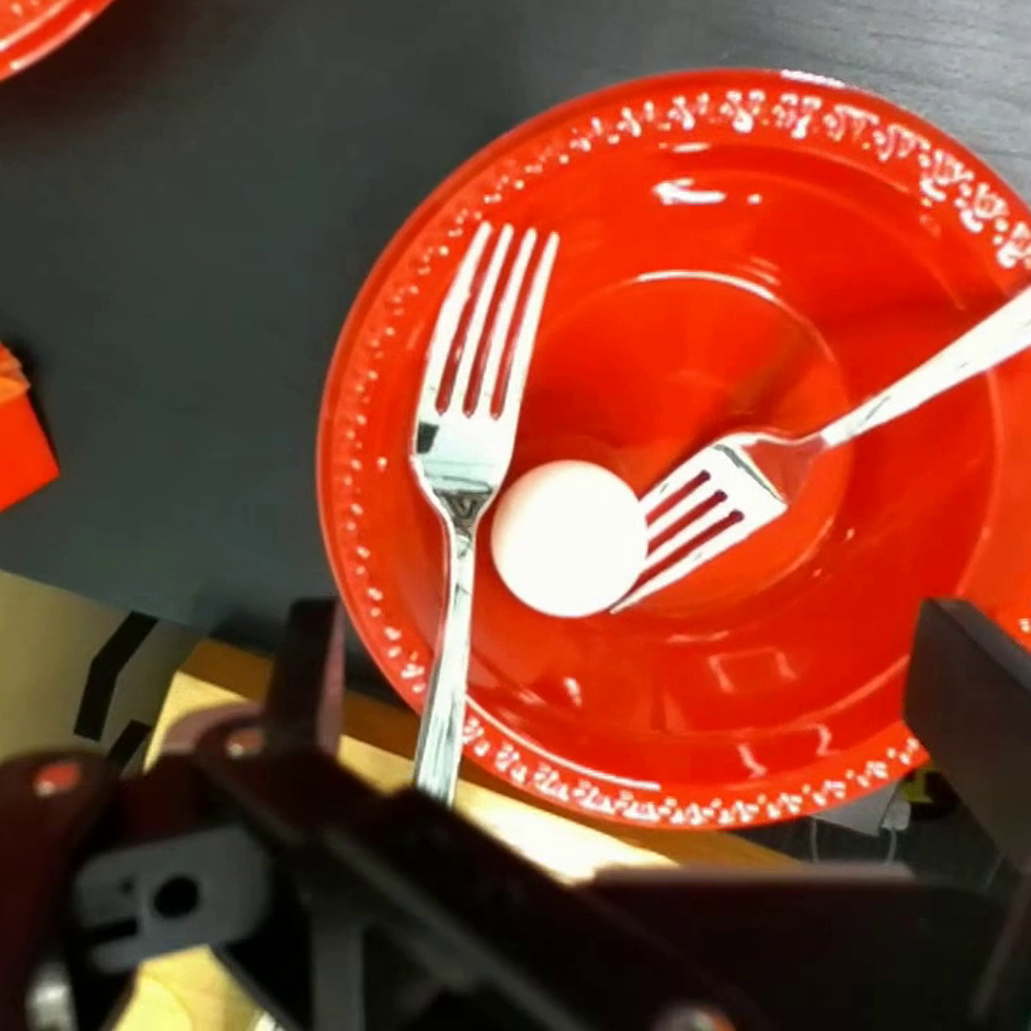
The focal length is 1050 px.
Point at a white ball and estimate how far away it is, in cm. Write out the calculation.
Pixel: (572, 539)
Edge pixels: (567, 460), (567, 617)
Size in the image = 617 − 460 = 157 px
Actual size ≈ 4.1 cm
Distance = focal length × actual size ÷ size in the image = 1050 × 4.1 ÷ 157 = 27.4 cm
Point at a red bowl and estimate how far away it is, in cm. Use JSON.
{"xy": [875, 285], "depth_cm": 24.6}
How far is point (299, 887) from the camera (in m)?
0.10
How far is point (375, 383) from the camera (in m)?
0.23
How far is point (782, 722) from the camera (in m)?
0.27
